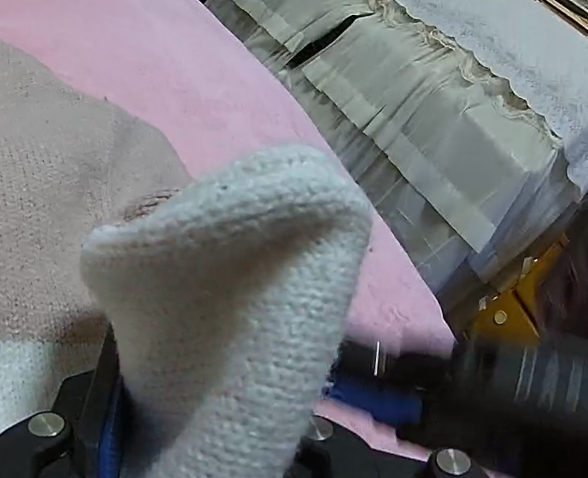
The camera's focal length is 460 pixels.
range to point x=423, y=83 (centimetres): 112.6
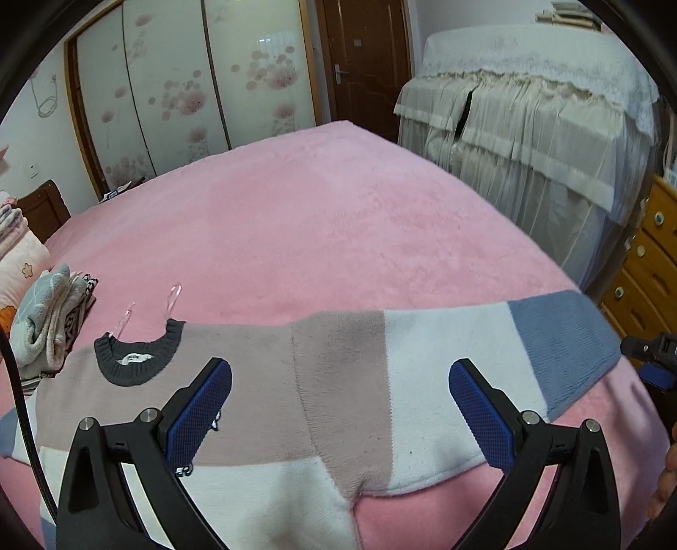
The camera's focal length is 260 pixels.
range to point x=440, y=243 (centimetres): 33.5
